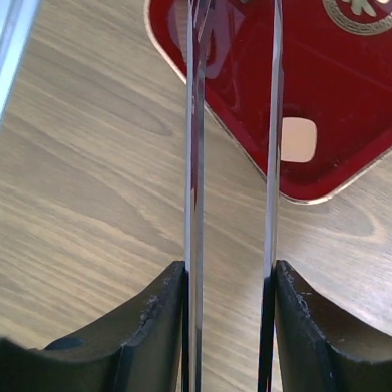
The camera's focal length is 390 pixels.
Can you tell me the distance from the gripper's fingers to the glossy red tray located at (x=382, y=80) in m? Just the number.
0.173

